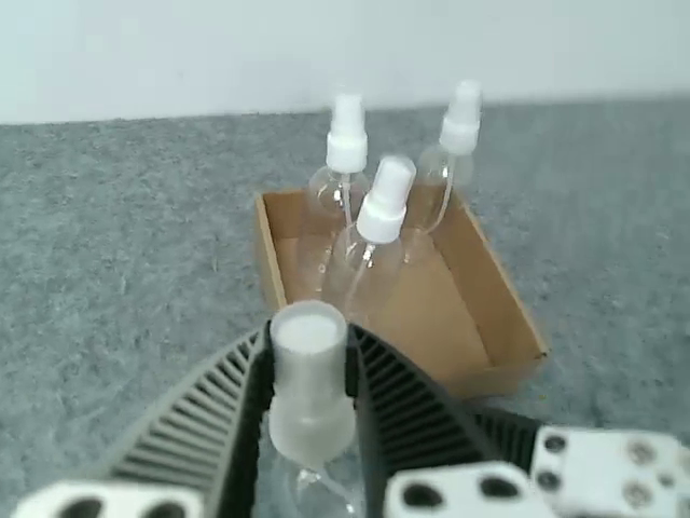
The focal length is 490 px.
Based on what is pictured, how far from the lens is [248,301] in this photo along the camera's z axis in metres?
0.299

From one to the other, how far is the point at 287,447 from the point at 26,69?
0.388 meters

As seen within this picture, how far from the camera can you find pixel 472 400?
286mm

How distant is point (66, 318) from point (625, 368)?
33.8 cm

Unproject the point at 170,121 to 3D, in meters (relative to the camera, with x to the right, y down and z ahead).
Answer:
(-0.132, -0.108, 0.371)

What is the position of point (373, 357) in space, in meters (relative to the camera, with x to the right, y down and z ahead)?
(0.007, 0.022, 0.114)

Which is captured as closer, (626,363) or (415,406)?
(415,406)

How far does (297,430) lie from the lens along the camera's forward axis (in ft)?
0.438

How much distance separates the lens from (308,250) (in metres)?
0.321

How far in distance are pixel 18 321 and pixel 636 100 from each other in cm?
51.3

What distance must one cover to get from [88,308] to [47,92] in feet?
0.697

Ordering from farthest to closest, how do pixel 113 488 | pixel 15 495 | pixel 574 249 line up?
1. pixel 574 249
2. pixel 15 495
3. pixel 113 488

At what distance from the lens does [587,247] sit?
13.66 inches

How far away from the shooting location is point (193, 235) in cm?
31.9

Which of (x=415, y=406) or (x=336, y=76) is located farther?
(x=336, y=76)

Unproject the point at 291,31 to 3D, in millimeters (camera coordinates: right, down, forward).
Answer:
(-46, -200, 421)

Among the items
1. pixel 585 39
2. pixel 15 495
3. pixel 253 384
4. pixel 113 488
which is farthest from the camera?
pixel 585 39

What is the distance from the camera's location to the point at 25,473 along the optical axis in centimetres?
23.9

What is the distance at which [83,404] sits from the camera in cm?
25.8

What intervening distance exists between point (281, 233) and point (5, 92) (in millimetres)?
255

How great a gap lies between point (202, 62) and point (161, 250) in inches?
7.47

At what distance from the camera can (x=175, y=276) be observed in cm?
30.2

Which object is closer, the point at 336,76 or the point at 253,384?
the point at 253,384
